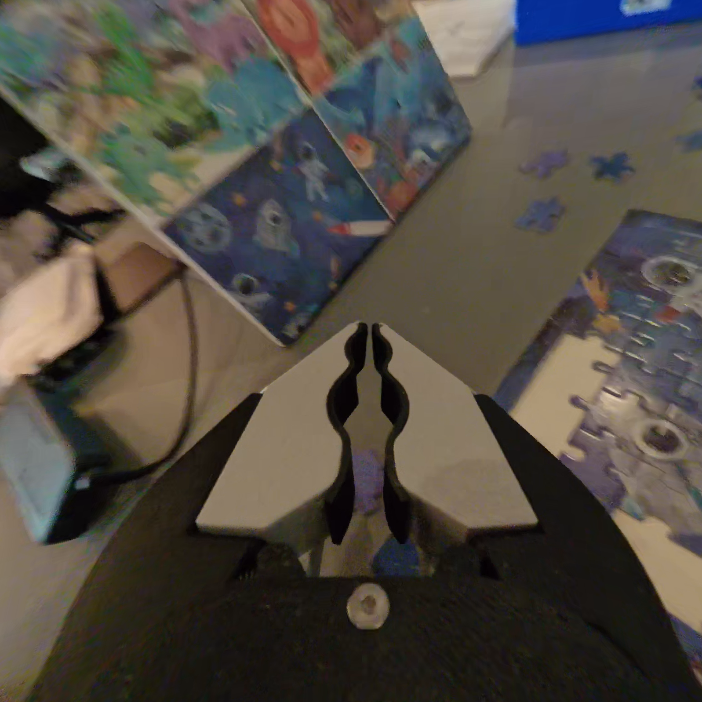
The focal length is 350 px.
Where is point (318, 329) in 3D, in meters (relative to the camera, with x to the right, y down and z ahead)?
(-0.023, -0.015, 0.275)

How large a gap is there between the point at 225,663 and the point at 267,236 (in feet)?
0.82

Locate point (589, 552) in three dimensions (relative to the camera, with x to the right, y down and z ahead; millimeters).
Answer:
(41, 35, 57)

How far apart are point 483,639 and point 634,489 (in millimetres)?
163

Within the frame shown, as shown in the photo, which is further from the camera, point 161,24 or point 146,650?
point 161,24

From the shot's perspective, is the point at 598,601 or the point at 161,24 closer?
the point at 598,601

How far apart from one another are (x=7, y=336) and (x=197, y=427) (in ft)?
0.83

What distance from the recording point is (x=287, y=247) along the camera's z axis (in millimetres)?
267

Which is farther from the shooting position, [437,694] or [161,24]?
[161,24]

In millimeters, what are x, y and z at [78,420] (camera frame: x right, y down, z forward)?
(-182, 48, 252)

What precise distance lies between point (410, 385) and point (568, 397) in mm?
138

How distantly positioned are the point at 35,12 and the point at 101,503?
0.902ft

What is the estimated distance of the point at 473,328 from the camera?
0.23m

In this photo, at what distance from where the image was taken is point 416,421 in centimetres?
8.7

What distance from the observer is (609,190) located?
0.27 m

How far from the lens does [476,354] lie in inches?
8.71

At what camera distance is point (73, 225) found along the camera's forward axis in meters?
1.80

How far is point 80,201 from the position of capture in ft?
8.11

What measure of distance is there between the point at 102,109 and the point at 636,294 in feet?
1.09

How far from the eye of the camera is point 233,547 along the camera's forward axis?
6.2cm

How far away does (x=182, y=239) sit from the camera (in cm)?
23.3
